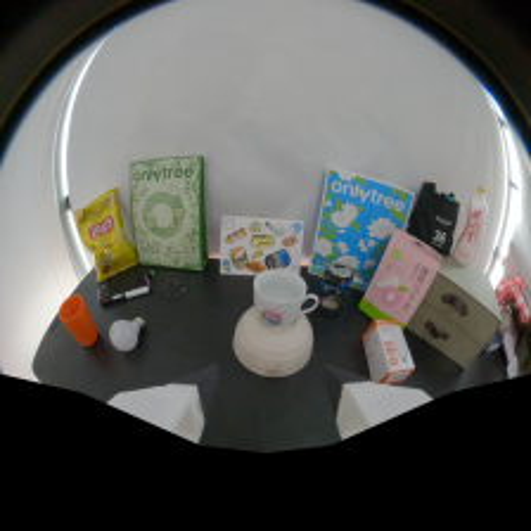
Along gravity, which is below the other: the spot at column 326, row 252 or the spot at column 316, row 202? spot at column 326, row 252
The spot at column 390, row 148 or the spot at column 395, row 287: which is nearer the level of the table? spot at column 395, row 287
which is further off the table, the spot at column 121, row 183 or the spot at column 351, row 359 spot at column 121, row 183
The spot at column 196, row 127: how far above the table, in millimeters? 359
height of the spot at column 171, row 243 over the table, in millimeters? 75
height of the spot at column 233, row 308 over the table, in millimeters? 0
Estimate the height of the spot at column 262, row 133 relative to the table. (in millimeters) 343
